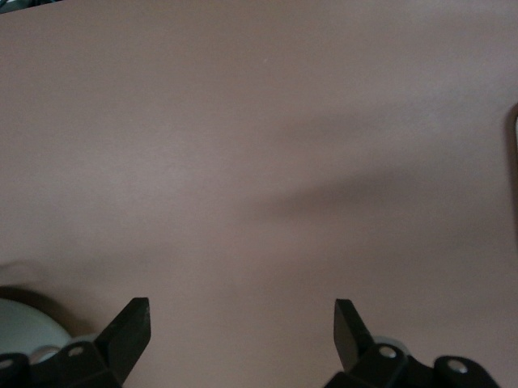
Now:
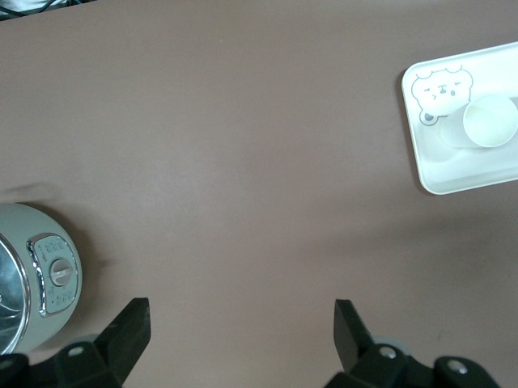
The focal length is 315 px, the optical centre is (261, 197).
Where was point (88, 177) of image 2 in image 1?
[86, 252]
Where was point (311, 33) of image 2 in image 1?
[391, 49]
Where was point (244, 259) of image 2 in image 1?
[296, 348]
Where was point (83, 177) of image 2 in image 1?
[79, 252]
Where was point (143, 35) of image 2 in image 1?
[150, 52]
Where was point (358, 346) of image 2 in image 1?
on the gripper
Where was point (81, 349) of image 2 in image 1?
on the gripper
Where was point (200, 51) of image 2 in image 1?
[233, 76]
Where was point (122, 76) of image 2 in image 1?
[123, 113]
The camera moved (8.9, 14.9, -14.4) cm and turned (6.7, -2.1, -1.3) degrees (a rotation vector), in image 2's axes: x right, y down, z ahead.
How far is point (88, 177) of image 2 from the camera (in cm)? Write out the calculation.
In image 1: (86, 252)
Lens distortion: small
With the camera's turn undone = (86, 252) rotated by (-6.7, 2.1, 1.3) degrees = (95, 285)
Parallax in y = 285 − 177 = 108 px
Pixels from centre = 285 − 197 = 88 px
Depth = (focal length × move down − pixels from centre × move ahead) / parallax = (315 × 14.9 − 88 × (-14.4)) / 108 = (4693.5 − (-1267.2)) / 108 = 5960.7 / 108 = 55.2 cm
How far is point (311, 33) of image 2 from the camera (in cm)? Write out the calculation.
In image 1: (391, 49)
Lens distortion: small
With the camera's turn undone = (391, 49) rotated by (-6.7, 2.1, 1.3) degrees = (401, 93)
Parallax in x = 401 − 311 = 90 px
Pixels from centre = 401 − 261 = 140 px
Depth = (focal length × move right − pixels from centre × move ahead) / parallax = (315 × 8.9 − 140 × (-14.4)) / 90 = (2803.5 − (-2016)) / 90 = 4819.5 / 90 = 53.5 cm
